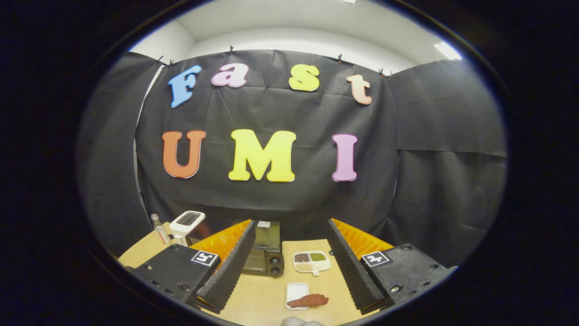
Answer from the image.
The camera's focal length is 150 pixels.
> Quick one: depth of the white divided dish near [312, 261] in metres?
0.506 m
> Determine the distance from the white divided dish near [312, 261] to the white appliance near [186, 222]. [metres]
0.584 m
> Depth of the white appliance near [186, 222] from the viewer in metres?
0.492 m
> Determine whether the toaster oven near [266, 253] or the spot at [351, 199] is closer to the camera.
the toaster oven near [266, 253]
> How much more depth does the spot at [368, 193] have than the spot at [230, 159] in metres?
0.121 m
> Give me the range from the camera to the spot at [184, 87]. [metres]
0.637 m
